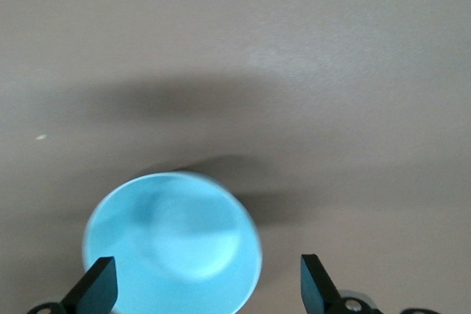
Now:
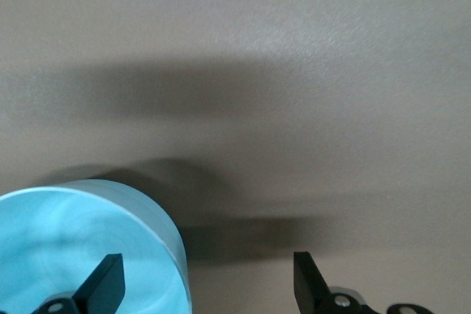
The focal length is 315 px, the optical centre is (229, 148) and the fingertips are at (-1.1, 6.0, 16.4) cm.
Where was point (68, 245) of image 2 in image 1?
[156, 222]
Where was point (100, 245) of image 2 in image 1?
[181, 221]
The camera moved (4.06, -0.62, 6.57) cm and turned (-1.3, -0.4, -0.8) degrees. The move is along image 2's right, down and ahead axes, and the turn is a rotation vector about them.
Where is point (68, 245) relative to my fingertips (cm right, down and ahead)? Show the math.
In image 1: (156, 222)
Lens distortion: small
Corrected for the turn = (156, 222) rotated by (1.3, 0.4, 0.8) degrees = (158, 213)
Parallax in x = 158 - 68 = 90 px
Pixels from centre = 158 - 229 = -71 px
Depth = (focal length * move right - pixels from centre * move ahead) / parallax = (315 * 4.06 - (-71) * 6.57) / 90 = (1278.9 - (-466.47)) / 90 = 1745.37 / 90 = 19.4 cm
Right of the camera ~ -10.1 cm
Down from the camera ~ 6.1 cm
Offset = (right, down, depth) - fingertips = (-10.1, 6.1, 19.4) - (-1.1, 6.0, 16.4) = (-9.0, 0.1, 3.0) cm
Between the fingers? no
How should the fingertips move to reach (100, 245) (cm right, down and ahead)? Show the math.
In image 1: (181, 221)
Lens distortion: small
Corrected for the turn = (181, 221) rotated by (1.3, 0.4, 0.8) degrees = (183, 213)
Parallax in x = 183 - 100 = 83 px
Pixels from centre = 183 - 229 = -46 px
Depth = (focal length * move right - pixels from centre * move ahead) / parallax = (315 * 4.06 - (-46) * 6.57) / 83 = (1278.9 - (-302.22)) / 83 = 1581.12 / 83 = 19.0 cm
Right of the camera = (x - centre x) * depth / focal length = (100 - 229) * 19.0 / 315 = -7.8 cm
Down from the camera = (y - centre y) * depth / focal length = (245 - 148) * 19.0 / 315 = 5.9 cm
Offset = (right, down, depth) - fingertips = (-7.8, 5.9, 19.0) - (-1.1, 6.0, 16.4) = (-6.7, -0.1, 2.6) cm
Between the fingers? no
